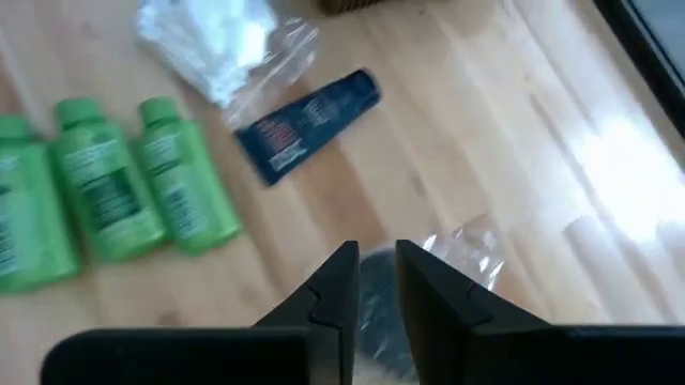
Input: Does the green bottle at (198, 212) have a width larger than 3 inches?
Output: No.
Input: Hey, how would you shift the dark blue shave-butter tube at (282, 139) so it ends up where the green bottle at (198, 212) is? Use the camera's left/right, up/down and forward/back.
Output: 1.6 inches to the left, 1.9 inches down, 1.4 inches back.
